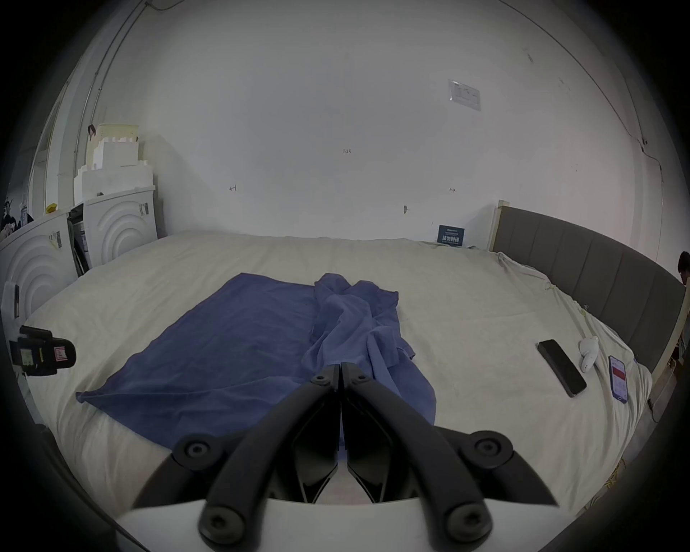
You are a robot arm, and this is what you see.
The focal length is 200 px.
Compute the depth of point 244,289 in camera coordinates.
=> 444 millimetres.
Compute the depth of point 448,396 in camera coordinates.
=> 234 millimetres.
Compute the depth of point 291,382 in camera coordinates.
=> 233 millimetres.
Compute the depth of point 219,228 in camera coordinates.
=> 1091 millimetres.
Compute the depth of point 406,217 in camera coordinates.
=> 1082 millimetres.
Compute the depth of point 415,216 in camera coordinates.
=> 1079 millimetres.
